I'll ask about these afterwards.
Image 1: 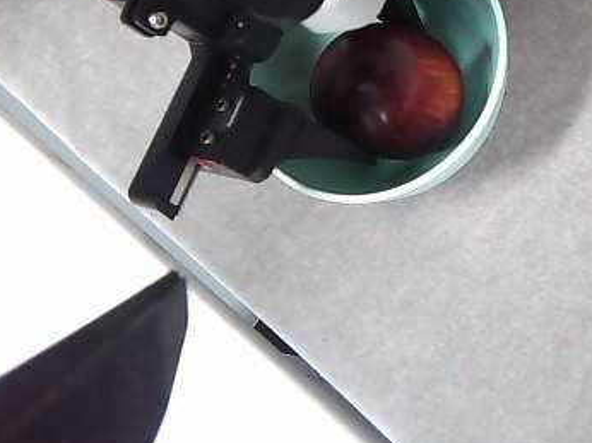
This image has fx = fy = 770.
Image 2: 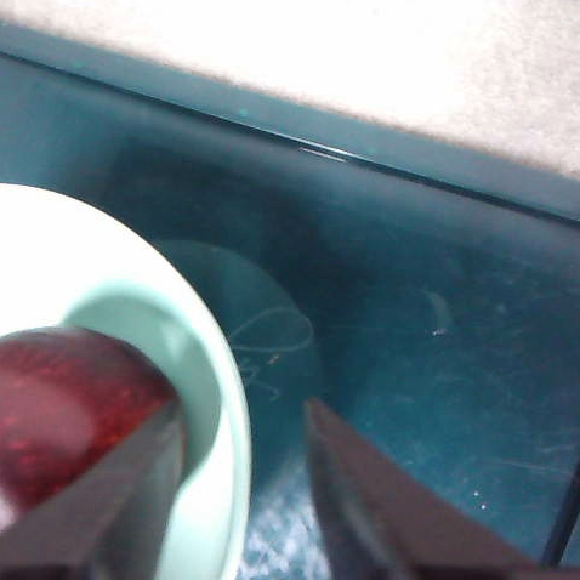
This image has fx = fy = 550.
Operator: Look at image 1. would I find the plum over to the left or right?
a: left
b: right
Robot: b: right
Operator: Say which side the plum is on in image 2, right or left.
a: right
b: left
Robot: b: left
